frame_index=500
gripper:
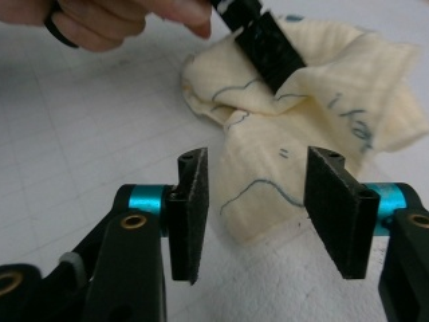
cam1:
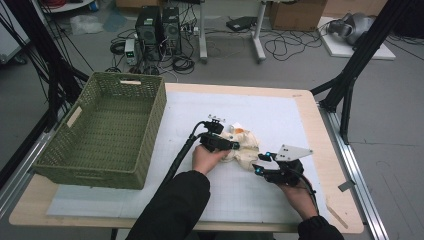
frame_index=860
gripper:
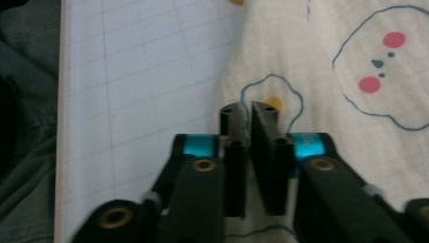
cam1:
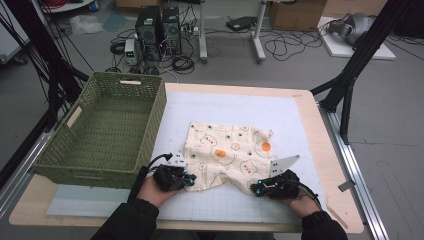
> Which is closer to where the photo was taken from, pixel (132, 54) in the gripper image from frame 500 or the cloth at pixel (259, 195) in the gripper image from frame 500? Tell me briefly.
I'd say the cloth at pixel (259, 195) in the gripper image from frame 500.
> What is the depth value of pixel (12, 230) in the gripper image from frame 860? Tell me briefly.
Around 186 mm.
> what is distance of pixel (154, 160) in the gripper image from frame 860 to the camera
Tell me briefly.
120 mm or so.
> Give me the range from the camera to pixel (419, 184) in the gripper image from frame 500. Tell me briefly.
166 mm, roughly.
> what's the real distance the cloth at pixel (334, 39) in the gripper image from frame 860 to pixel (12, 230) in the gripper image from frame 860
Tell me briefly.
It's about 246 mm.
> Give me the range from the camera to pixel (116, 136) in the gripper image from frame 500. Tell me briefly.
About 186 mm from the camera.
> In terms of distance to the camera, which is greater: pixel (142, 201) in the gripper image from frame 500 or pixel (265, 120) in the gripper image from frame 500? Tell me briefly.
I'd go with pixel (265, 120) in the gripper image from frame 500.
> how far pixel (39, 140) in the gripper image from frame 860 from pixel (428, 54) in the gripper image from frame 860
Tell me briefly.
Estimated: 302 mm.
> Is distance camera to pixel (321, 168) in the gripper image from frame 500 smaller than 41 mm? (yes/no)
no
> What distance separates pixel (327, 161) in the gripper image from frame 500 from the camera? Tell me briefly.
Around 88 mm.
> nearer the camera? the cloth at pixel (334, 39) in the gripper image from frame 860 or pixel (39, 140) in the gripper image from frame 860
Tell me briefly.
Closer: the cloth at pixel (334, 39) in the gripper image from frame 860
